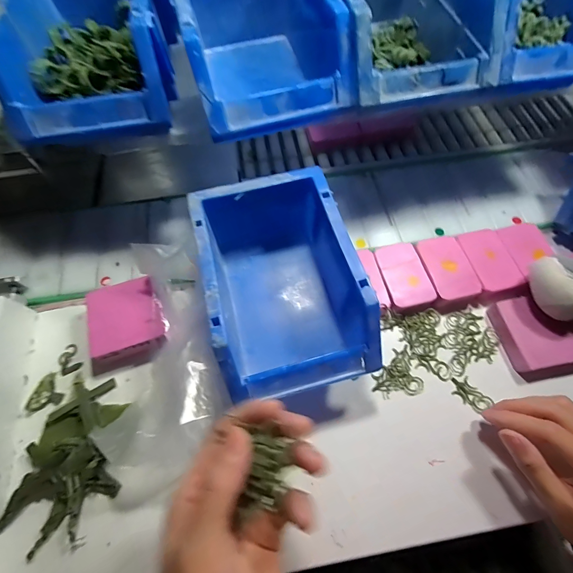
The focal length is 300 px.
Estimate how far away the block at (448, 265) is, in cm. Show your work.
Edges: (434, 238), (463, 299)
Physical span ~ 7.3 cm
Span in pixels = sqrt((463 - 434)**2 + (299 - 238)**2) = 68 px
Distance from the camera = focal length * physical span / span in pixels = 300 * 7.3 / 68 = 32.2 cm
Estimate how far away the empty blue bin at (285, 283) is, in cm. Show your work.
Edges: (264, 177), (308, 389)
Physical span ~ 19.8 cm
Span in pixels = sqrt((308 - 264)**2 + (389 - 177)**2) = 217 px
Distance from the camera = focal length * physical span / span in pixels = 300 * 19.8 / 217 = 27.4 cm
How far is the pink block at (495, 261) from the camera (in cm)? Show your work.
Edges: (475, 231), (506, 290)
Physical span ~ 7.2 cm
Span in pixels = sqrt((506 - 475)**2 + (290 - 231)**2) = 67 px
Distance from the camera = focal length * physical span / span in pixels = 300 * 7.2 / 67 = 32.2 cm
